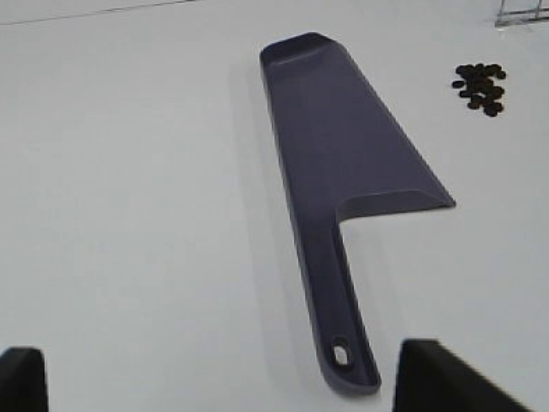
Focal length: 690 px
(1) What's the distance from my viewpoint to pixel <435, 0>, in cm? Digits only.
Solution: 65.7
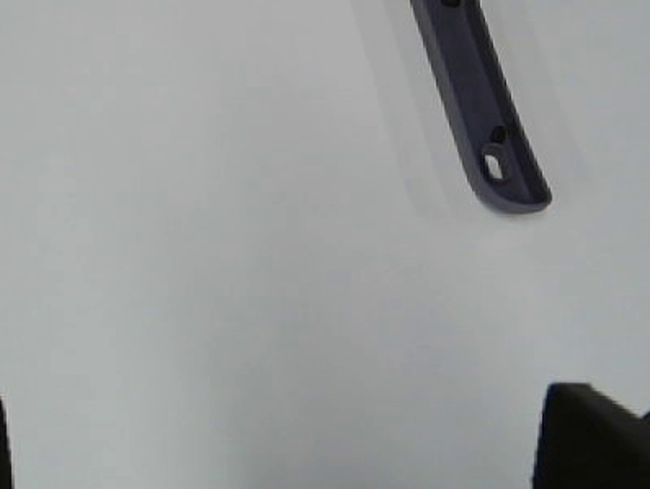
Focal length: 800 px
(2) What's the distance from my viewpoint to pixel <368, 112>, in cm? Digits only.
Solution: 41.8
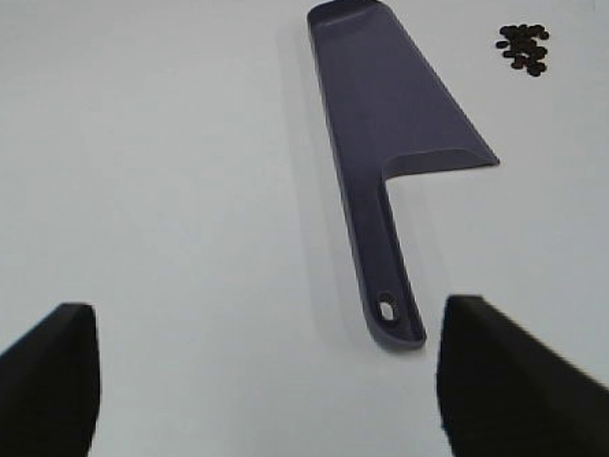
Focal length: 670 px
(3) What's the distance from my viewpoint to pixel <459, 82>, in cm? Digits only.
Solution: 53.5
